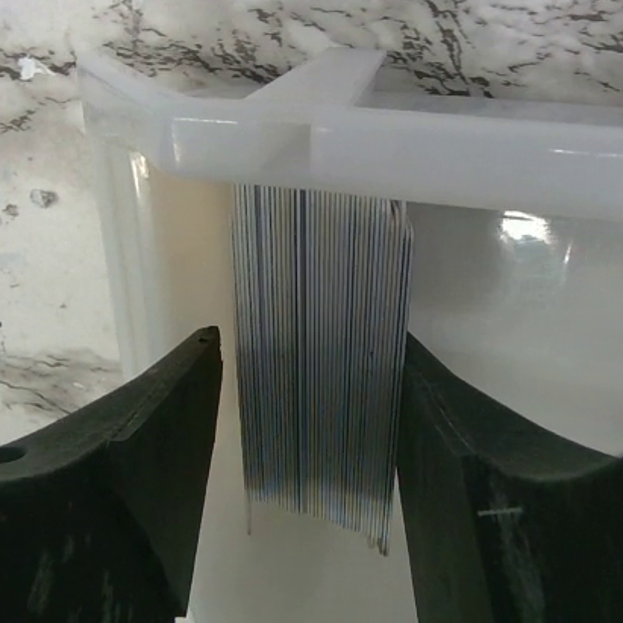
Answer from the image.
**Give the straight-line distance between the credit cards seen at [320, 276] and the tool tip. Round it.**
4 cm

